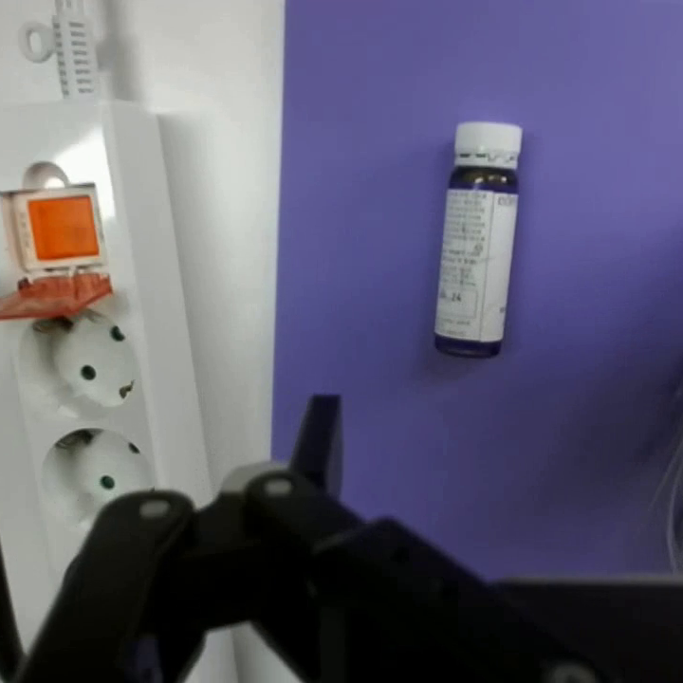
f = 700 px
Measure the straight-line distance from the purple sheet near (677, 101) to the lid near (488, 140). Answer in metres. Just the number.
0.070

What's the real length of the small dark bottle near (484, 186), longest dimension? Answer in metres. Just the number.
0.076

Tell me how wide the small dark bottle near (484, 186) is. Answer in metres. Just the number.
0.023

